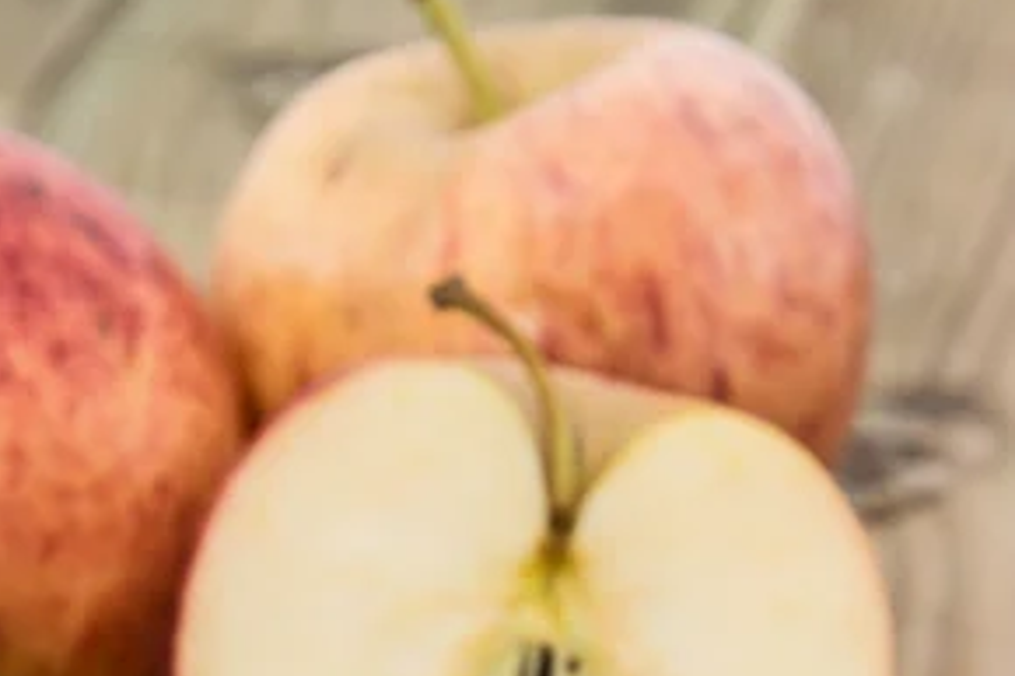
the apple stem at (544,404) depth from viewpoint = 43 centimetres
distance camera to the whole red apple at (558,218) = 45 centimetres
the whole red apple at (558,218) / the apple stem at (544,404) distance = 3 centimetres
